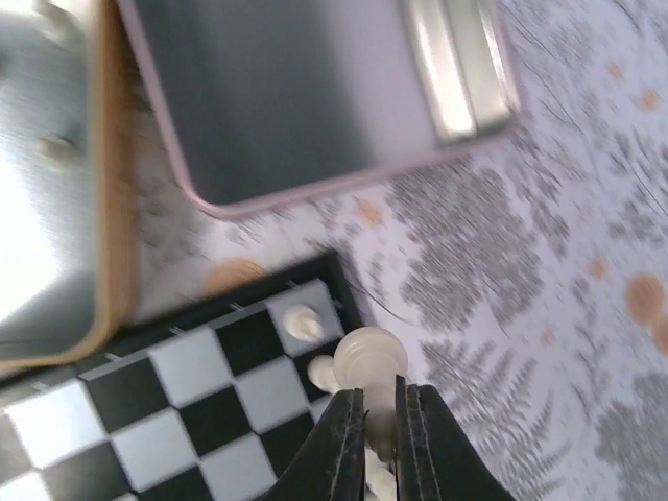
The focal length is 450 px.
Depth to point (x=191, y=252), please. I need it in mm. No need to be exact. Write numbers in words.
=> Two hundred fifty-six millimetres
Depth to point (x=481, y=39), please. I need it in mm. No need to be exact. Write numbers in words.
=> Two hundred fifty-eight millimetres
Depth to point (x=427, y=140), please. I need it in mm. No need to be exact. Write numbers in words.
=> Two hundred eighty-seven millimetres
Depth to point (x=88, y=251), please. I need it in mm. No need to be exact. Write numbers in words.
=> Two hundred forty-two millimetres
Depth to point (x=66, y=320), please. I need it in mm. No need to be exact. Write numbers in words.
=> Two hundred forty millimetres
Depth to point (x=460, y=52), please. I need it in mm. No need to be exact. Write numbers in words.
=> Two hundred seventy-six millimetres
